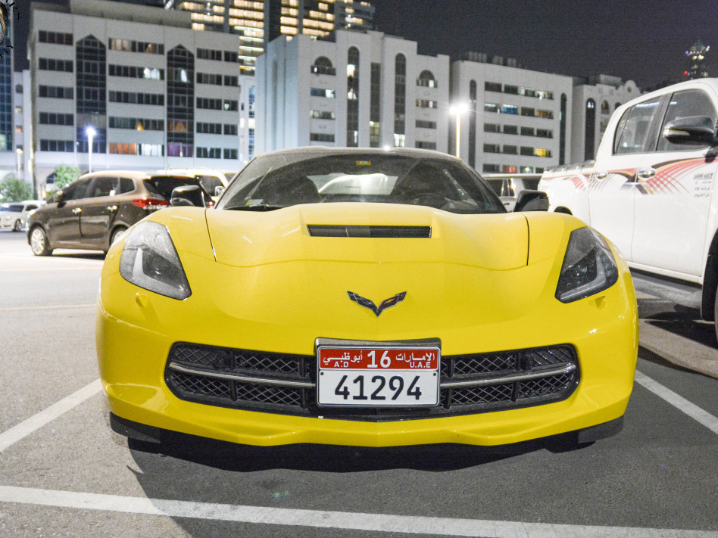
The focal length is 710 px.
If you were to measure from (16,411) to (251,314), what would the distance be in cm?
202

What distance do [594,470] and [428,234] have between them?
1.20 metres

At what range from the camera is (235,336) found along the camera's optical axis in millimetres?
2405

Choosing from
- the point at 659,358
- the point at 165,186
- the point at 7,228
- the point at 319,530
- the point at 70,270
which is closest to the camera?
the point at 319,530

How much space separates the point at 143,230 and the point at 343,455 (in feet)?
4.38

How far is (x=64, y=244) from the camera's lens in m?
14.8

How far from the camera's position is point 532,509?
2.51 metres

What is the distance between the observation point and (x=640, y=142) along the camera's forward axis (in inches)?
232

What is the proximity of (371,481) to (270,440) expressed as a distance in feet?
2.13

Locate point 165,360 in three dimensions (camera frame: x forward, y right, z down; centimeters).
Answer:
(248, -67, 32)

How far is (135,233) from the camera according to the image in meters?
3.04

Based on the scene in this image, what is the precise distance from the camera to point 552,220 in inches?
125

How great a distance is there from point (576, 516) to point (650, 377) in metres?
2.36

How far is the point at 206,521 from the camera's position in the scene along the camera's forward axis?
2.42m

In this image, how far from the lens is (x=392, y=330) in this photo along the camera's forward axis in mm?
2357

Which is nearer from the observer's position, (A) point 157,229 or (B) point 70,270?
(A) point 157,229

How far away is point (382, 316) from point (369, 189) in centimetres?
199

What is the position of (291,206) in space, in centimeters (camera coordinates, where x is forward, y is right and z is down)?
(343, -32, -30)

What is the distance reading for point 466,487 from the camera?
2742 mm

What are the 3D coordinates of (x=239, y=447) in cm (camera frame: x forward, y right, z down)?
(239, -40, 60)

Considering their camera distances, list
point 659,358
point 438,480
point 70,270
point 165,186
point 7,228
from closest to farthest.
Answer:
1. point 438,480
2. point 659,358
3. point 70,270
4. point 165,186
5. point 7,228

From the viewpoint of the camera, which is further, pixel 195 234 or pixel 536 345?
pixel 195 234

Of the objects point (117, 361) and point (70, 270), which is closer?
point (117, 361)
